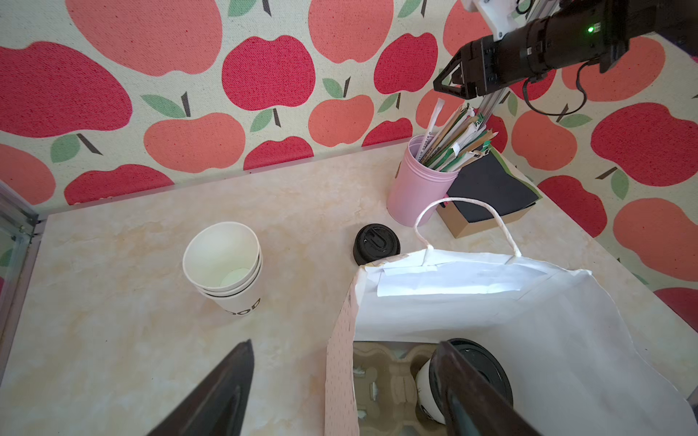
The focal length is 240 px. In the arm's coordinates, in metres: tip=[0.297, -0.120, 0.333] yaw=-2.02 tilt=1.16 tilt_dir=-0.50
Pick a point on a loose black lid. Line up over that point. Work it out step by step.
Loose black lid: at (376, 243)
Where the gripper would land: (317, 408)
Gap right in the image ≈ 0.098 m
Gap up in the image ≈ 0.232 m
Image right, in the arm's axes = (cos(yaw), sin(yaw)) = (cos(-2.02), sin(-2.02)) = (-0.434, -0.901)
Image up, in the arm's axes = (-sin(yaw), cos(yaw)) = (0.901, -0.434)
Move = gap right × image right + gap up × image up = 0.098 × (-0.434, -0.901) + 0.232 × (0.901, -0.434) = (0.167, -0.189) m
Goal = tip + move = (0.297, -0.120) + (0.167, -0.189) = (0.464, -0.309) m
Length of the move = √(0.167² + (-0.189)²) = 0.252 m
Already lined up (within 0.02 m)? 0.252 ≥ 0.02, so no
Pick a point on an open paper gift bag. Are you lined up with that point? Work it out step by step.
Open paper gift bag: at (453, 302)
Where the gripper would land: (317, 408)
Gap right in the image ≈ 0.132 m
Gap up in the image ≈ 0.074 m
Image right, in the arm's axes = (cos(yaw), sin(yaw)) = (cos(-2.02), sin(-2.02)) = (-0.434, -0.901)
Image up, in the arm's axes = (-sin(yaw), cos(yaw)) = (0.901, -0.434)
Move = gap right × image right + gap up × image up = 0.132 × (-0.434, -0.901) + 0.074 × (0.901, -0.434) = (0.009, -0.151) m
Goal = tip + move = (0.297, -0.120) + (0.009, -0.151) = (0.306, -0.271) m
Length of the move = √(0.009² + (-0.151)²) = 0.151 m
Lined up (within 0.02 m)? 0.151 ≥ 0.02, so no
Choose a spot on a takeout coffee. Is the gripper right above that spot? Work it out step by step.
Takeout coffee: at (426, 380)
Where the gripper would land: (317, 408)
Gap right in the image ≈ 0.127 m
Gap up in the image ≈ 0.019 m
Image right, in the arm's axes = (cos(yaw), sin(yaw)) = (cos(-2.02), sin(-2.02)) = (-0.434, -0.901)
Image up, in the arm's axes = (-sin(yaw), cos(yaw)) = (0.901, -0.434)
Move = gap right × image right + gap up × image up = 0.127 × (-0.434, -0.901) + 0.019 × (0.901, -0.434) = (-0.038, -0.123) m
Goal = tip + move = (0.297, -0.120) + (-0.038, -0.123) = (0.259, -0.243) m
Length of the move = √((-0.038)² + (-0.123)²) = 0.129 m
Lined up (within 0.02 m)? 0.129 ≥ 0.02, so no
